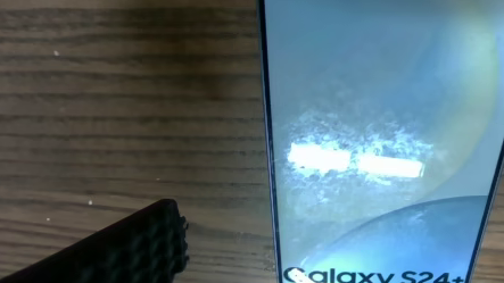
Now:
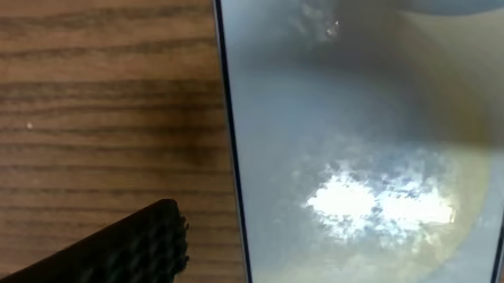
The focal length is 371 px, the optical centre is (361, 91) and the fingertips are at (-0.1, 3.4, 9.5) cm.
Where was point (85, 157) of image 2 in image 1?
[113, 85]
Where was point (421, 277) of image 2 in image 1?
[430, 190]
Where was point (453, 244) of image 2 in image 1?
[459, 162]
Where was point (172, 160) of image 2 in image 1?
[198, 88]
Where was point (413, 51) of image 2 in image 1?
out of view
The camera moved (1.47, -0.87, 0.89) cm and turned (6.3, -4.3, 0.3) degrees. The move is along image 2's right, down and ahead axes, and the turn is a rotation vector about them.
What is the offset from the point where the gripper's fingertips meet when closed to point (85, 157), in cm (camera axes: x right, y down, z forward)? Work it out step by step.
Match in image 1: (113, 85)
Lens distortion: small
Corrected for the turn = (113, 85) rotated by (-6.3, 4.3, -0.3) degrees = (151, 126)
Parallax in x = 151 - 85 = 66 px
Pixels from centre = 151 - 361 = -210 px
Depth = (focal length · move right - pixels from centre · move ahead) / parallax = (371 · 1.47 - (-210) · 0.89) / 66 = (545.37 - (-186.9)) / 66 = 732.27 / 66 = 11.1 cm
Right of the camera = (x - centre x) · depth / focal length = (85 - 361) · 11.1 / 371 = -8.3 cm
Down from the camera = (y - centre y) · depth / focal length = (157 - 91) · 11.1 / 371 = 2.0 cm
From the fingertips = (right, down, depth) - fingertips = (-8.3, 2.0, 11.1) - (-0.1, 3.4, 9.5) = (-8.2, -1.4, 1.6) cm
Between the fingers? no
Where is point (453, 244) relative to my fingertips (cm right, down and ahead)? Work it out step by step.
Match in image 1: (459, 162)
Lens distortion: small
Corrected for the turn = (459, 162) rotated by (-6.3, 4.3, -0.3) degrees = (493, 207)
Parallax in x = 493 - 453 = 40 px
Pixels from centre = 493 - 361 = 132 px
Depth = (focal length · move right - pixels from centre · move ahead) / parallax = (371 · 1.47 - 132 · 0.89) / 40 = (545.37 - 117.48) / 40 = 427.89 / 40 = 10.7 cm
Right of the camera = (x - centre x) · depth / focal length = (453 - 361) · 10.7 / 371 = 2.7 cm
Down from the camera = (y - centre y) · depth / focal length = (244 - 91) · 10.7 / 371 = 4.4 cm
From the fingertips = (right, down, depth) - fingertips = (2.7, 4.4, 10.7) - (-0.1, 3.4, 9.5) = (2.8, 1.0, 1.2) cm
Between the fingers? maybe
